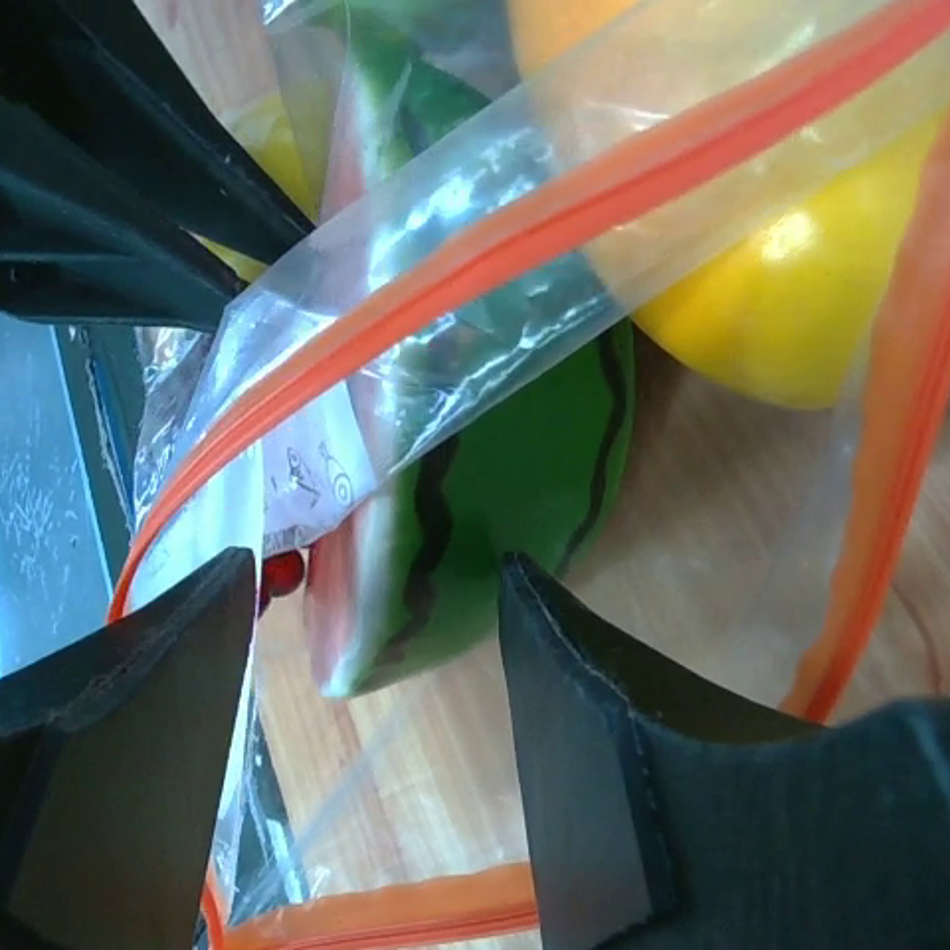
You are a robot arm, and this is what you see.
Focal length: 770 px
Q1. The bag seen at column 671, row 163 is on the left or the right of the end effector?
A1. right

Q2. remaining TCP advance to the bag seen at column 671, row 163?
A2. 10 mm

